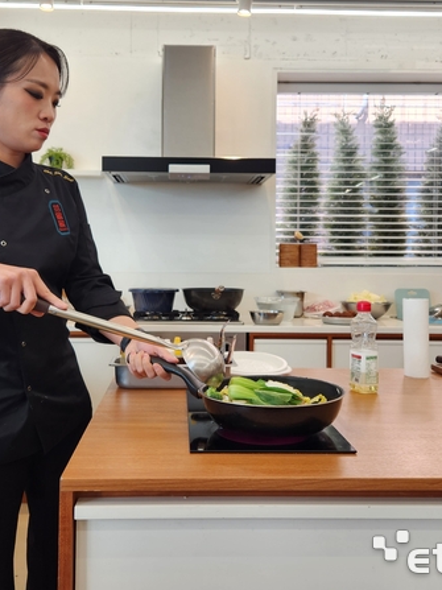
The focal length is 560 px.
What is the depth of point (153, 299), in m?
3.367
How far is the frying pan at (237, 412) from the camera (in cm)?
111.4
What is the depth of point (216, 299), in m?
3.408
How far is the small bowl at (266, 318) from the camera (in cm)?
328.7
